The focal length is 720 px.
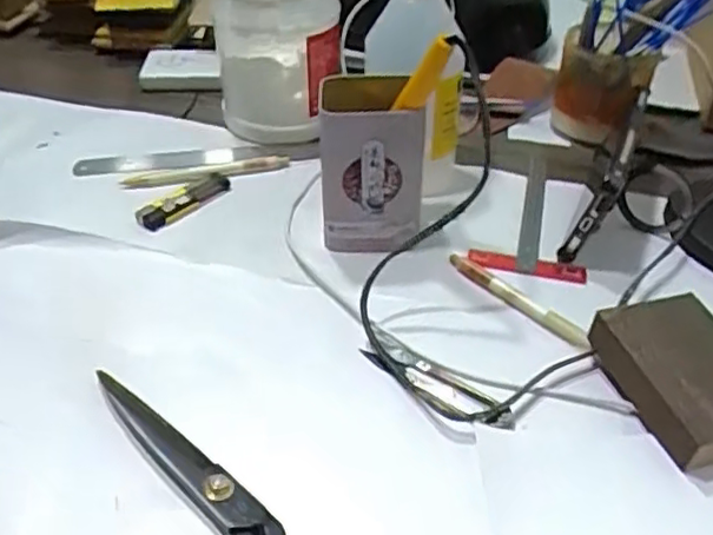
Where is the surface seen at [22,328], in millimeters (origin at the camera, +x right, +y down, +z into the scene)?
(-223, 41, 482)

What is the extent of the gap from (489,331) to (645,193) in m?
0.22

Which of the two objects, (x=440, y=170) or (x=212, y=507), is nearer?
(x=212, y=507)

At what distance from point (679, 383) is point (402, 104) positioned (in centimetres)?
25.2

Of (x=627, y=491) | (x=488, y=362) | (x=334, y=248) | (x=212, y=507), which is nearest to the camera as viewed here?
(x=212, y=507)

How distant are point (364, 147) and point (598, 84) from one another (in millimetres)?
288

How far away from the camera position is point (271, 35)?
627 mm

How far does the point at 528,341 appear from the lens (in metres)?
0.49

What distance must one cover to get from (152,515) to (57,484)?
0.209 ft

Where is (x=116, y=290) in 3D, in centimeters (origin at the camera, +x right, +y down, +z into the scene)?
(-16.9, 1.6, 50.6)

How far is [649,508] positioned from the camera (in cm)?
41.0

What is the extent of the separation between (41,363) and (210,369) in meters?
0.11

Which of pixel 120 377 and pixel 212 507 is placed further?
pixel 120 377

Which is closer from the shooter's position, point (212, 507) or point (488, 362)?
point (212, 507)

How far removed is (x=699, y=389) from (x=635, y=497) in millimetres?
72

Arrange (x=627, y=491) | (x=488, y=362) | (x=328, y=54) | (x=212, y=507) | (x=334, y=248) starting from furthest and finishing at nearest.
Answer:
1. (x=328, y=54)
2. (x=334, y=248)
3. (x=488, y=362)
4. (x=627, y=491)
5. (x=212, y=507)

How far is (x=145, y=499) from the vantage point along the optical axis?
39.1 cm

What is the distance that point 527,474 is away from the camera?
41.8 cm

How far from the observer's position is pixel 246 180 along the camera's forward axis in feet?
2.09

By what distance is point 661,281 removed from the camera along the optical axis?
0.52 meters

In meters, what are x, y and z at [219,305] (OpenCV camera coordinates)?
(-0.095, 0.027, 0.501)

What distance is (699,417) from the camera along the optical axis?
0.40m

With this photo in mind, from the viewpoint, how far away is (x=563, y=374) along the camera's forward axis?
0.46 m
